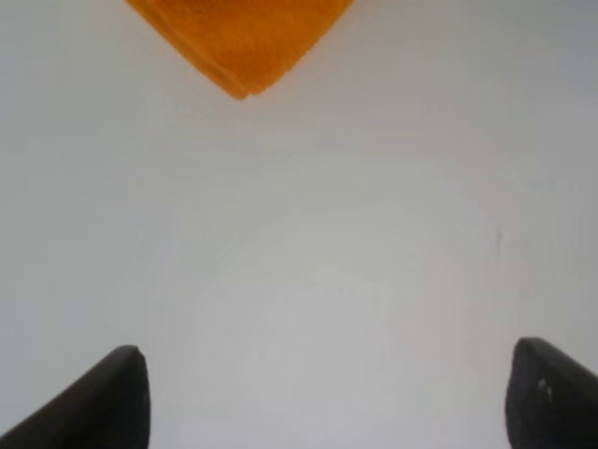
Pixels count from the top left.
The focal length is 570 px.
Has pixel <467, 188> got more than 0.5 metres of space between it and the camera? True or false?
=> False
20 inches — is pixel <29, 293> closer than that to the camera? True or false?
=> True
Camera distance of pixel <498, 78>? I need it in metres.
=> 0.199 metres
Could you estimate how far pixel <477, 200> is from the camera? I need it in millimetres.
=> 216 millimetres
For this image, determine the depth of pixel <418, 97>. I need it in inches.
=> 8.2 inches
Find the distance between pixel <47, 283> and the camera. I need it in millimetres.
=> 281 millimetres
